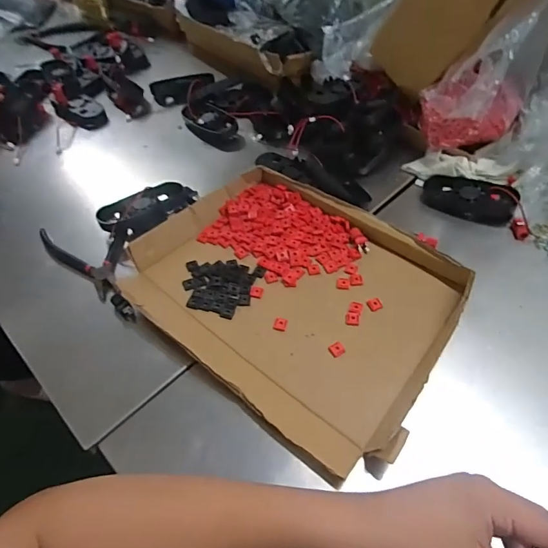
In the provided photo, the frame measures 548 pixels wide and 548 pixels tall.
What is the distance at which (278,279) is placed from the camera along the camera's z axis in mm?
474

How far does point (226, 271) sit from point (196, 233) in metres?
0.07

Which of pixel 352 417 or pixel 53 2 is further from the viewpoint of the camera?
pixel 53 2

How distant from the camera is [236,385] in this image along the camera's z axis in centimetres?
39.1

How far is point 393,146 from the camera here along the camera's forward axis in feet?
1.96

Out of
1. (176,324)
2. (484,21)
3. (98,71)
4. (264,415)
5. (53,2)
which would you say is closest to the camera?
(264,415)

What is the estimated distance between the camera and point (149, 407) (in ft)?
1.29

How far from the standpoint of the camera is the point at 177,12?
850mm

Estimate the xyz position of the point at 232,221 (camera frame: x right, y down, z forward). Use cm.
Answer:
(-5.3, -6.7, 52.3)

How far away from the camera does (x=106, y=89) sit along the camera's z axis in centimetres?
77.4

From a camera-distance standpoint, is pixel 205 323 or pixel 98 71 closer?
pixel 205 323

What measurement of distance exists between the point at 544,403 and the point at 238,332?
30.4cm

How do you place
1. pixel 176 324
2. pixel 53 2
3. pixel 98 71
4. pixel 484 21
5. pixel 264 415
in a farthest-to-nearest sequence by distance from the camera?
pixel 53 2 > pixel 98 71 > pixel 484 21 > pixel 176 324 > pixel 264 415

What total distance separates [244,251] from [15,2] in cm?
100.3

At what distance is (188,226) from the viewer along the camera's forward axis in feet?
1.69

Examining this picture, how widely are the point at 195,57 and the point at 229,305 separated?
682mm

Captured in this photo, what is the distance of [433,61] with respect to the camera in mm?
588

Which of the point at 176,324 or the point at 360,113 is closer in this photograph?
the point at 176,324

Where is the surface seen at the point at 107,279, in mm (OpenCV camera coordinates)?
(-194, 6, 479)

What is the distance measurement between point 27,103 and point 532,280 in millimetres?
813

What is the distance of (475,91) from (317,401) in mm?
410

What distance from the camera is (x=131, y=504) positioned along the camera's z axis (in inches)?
11.21

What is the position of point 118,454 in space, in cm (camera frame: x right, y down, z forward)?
(-13.9, 16.3, 36.8)
